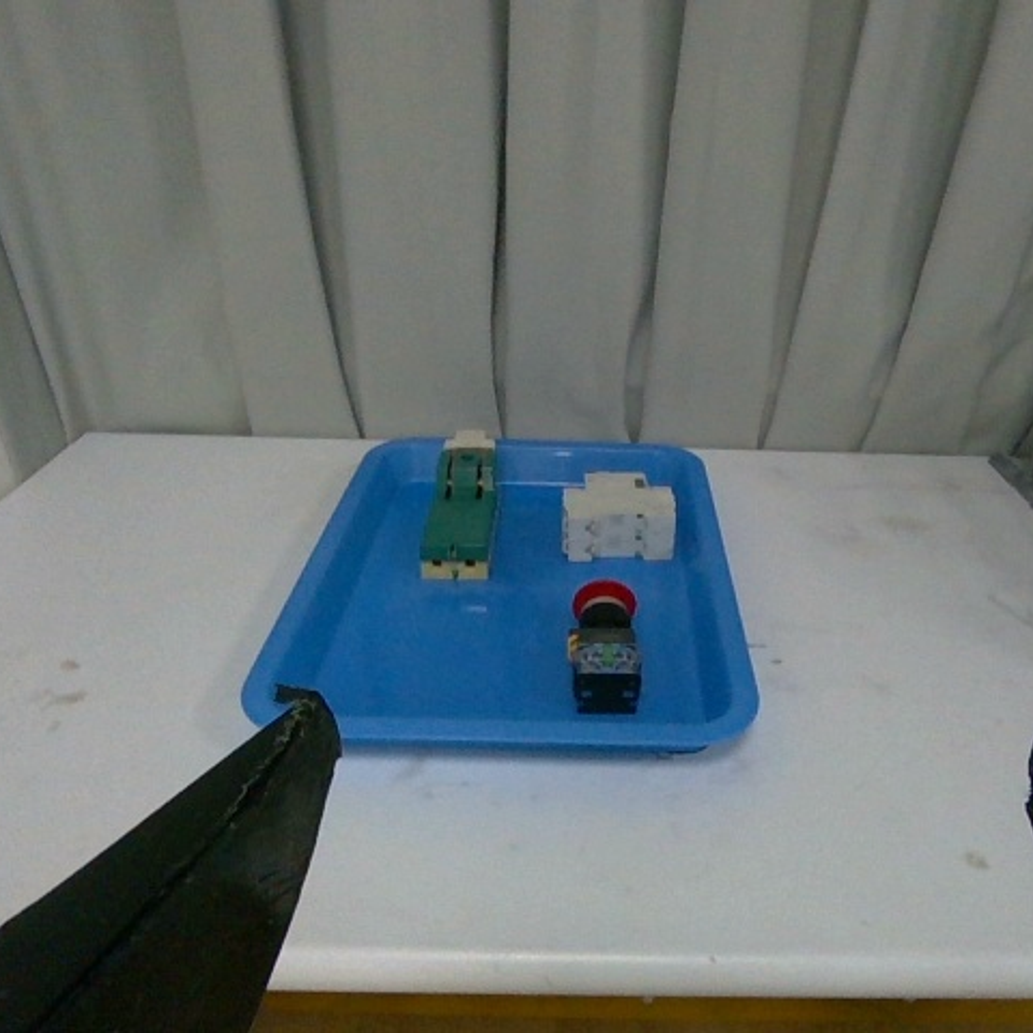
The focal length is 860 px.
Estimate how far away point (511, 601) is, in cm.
54.1
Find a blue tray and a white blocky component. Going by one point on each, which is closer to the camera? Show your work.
Blue tray: at (412, 657), depth ~ 49.5 cm
White blocky component: at (618, 515), depth ~ 56.7 cm
Comparison: 49.5 < 56.7
Closer to the camera: blue tray
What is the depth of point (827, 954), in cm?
35.1
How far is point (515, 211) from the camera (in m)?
0.626
